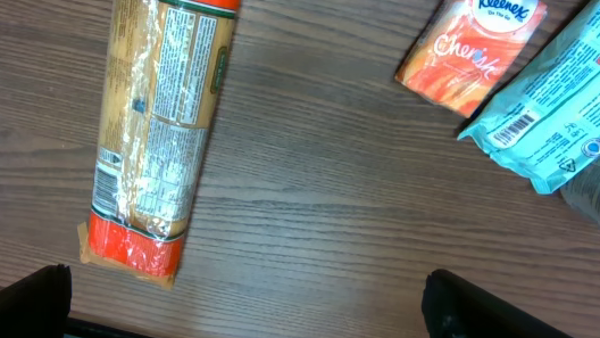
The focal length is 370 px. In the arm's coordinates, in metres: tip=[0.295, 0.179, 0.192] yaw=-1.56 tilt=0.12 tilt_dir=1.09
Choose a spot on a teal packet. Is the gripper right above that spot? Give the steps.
Teal packet: pixel (543, 128)
Where the gripper would land: (279, 103)
Gap right in the image ≈ 0.174 m
Gap up in the image ≈ -0.005 m
Image right, in the arm's axes = (cos(yaw), sin(yaw)) = (cos(-1.56), sin(-1.56)) = (0.011, -1.000)
Image up, in the arm's axes = (-sin(yaw), cos(yaw)) = (1.000, 0.011)
Move = gap right × image right + gap up × image up = 0.174 × (0.011, -1.000) + (-0.005) × (1.000, 0.011) = (-0.003, -0.174) m
Goal = tip + move = (0.295, 0.179) + (-0.003, -0.174) = (0.292, 0.005) m
Distance to move = √((-0.003)² + (-0.174)²) = 0.174 m
Lined up (within 0.02 m)? 0.174 ≥ 0.02, so no
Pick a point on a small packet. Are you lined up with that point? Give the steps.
Small packet: pixel (488, 17)
Where the gripper would land: (279, 103)
Gap right in the image ≈ 0.123 m
Gap up in the image ≈ 0.063 m
Image right, in the arm's axes = (cos(yaw), sin(yaw)) = (cos(-1.56), sin(-1.56)) = (0.011, -1.000)
Image up, in the arm's axes = (-sin(yaw), cos(yaw)) = (1.000, 0.011)
Move = gap right × image right + gap up × image up = 0.123 × (0.011, -1.000) + 0.063 × (1.000, 0.011) = (0.064, -0.122) m
Goal = tip + move = (0.295, 0.179) + (0.064, -0.122) = (0.359, 0.057) m
Distance to move = √(0.064² + (-0.122)²) = 0.138 m
Lined up (within 0.02 m)? 0.138 ≥ 0.02, so no
